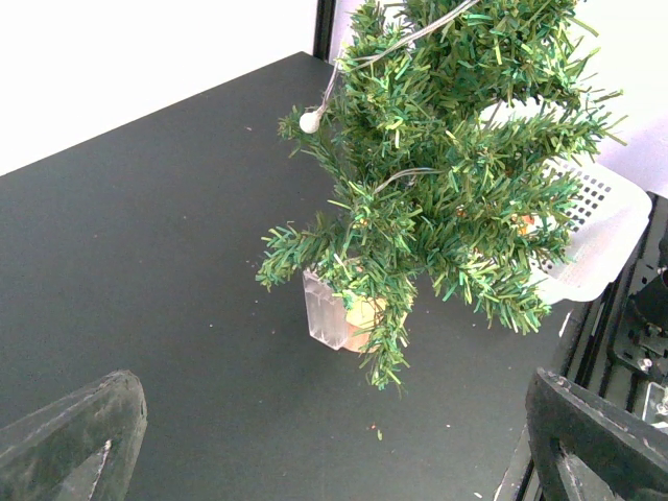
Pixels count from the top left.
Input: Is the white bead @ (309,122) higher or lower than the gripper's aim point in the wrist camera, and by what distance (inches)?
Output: up: 1.0 inches
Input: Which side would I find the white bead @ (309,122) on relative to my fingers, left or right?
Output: left
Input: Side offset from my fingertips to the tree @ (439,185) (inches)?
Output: right: 2.4 inches
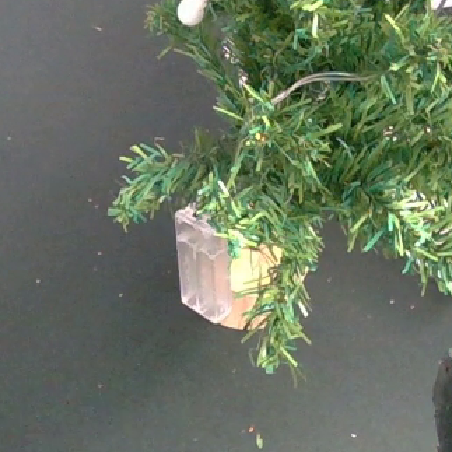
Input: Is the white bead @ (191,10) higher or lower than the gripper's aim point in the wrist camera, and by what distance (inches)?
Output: up: 1.5 inches
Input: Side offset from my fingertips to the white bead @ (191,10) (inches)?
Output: right: 0.1 inches
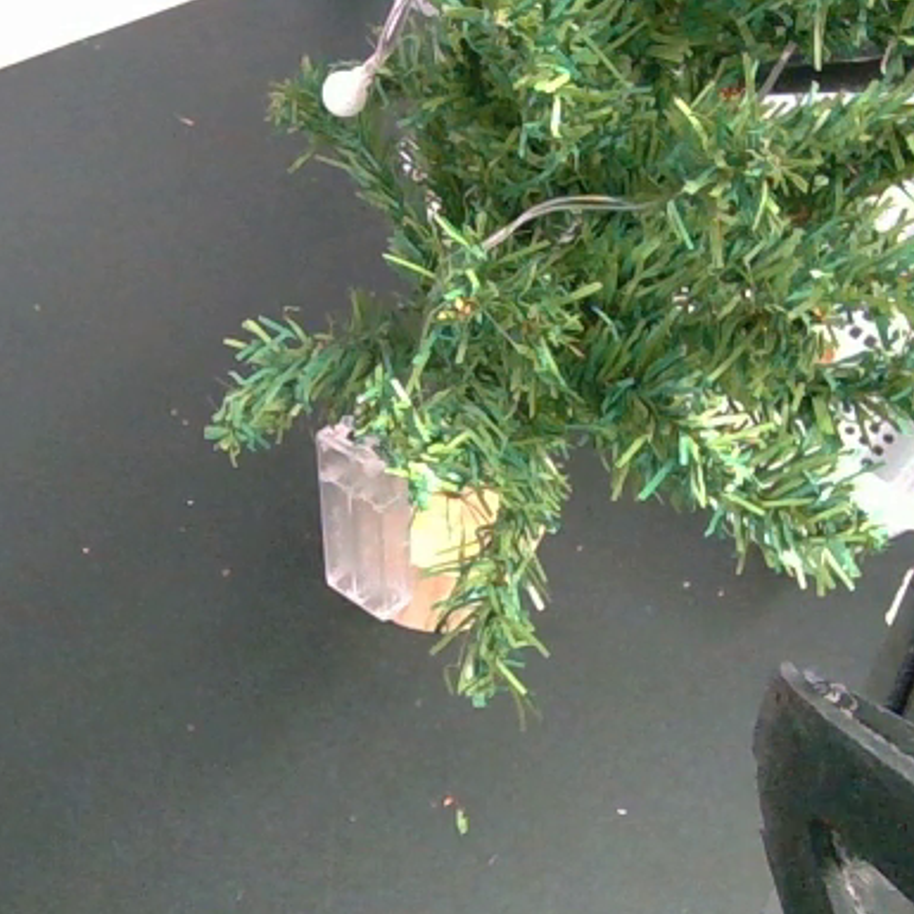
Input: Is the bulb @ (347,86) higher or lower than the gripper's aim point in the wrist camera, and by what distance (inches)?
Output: up: 1.3 inches
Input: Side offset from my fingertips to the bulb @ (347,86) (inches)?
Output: right: 0.2 inches
